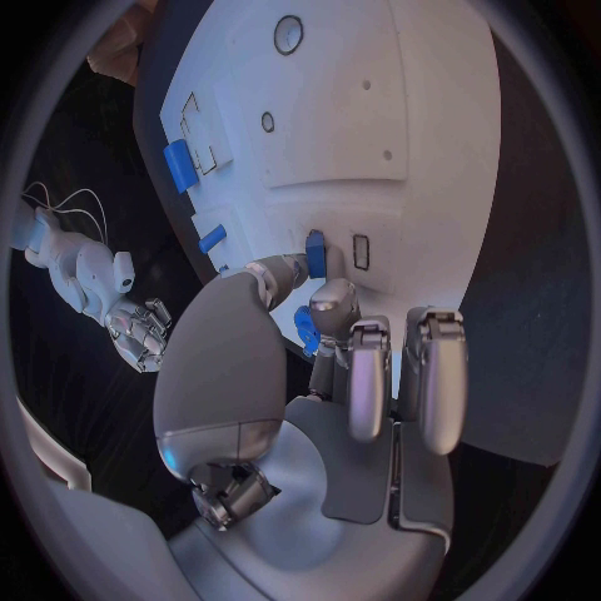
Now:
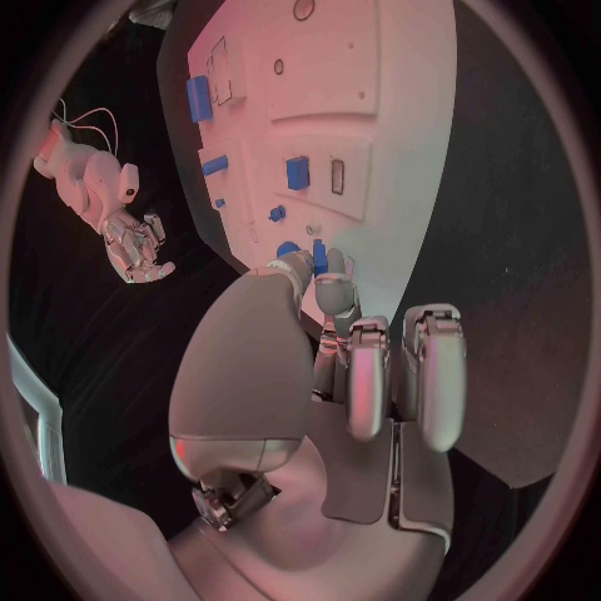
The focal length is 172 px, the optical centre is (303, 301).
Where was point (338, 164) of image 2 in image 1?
[361, 239]
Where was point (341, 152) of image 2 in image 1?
[363, 225]
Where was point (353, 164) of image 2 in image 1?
[380, 239]
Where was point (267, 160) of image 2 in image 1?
[271, 232]
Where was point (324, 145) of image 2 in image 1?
[342, 218]
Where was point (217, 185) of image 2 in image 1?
[219, 256]
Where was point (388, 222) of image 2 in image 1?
[421, 292]
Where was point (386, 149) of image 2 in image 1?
[418, 218]
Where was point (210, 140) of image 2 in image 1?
[203, 209]
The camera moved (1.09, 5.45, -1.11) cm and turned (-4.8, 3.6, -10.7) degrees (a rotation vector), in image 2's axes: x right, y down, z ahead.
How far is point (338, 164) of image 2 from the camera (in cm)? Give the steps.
Same point in image 1: (361, 239)
Lens distortion: too large to triangulate
Estimated depth ≈ 12.4 cm
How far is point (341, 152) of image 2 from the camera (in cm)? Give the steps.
Same point in image 1: (363, 225)
Lens distortion: too large to triangulate
Estimated depth ≈ 11.7 cm
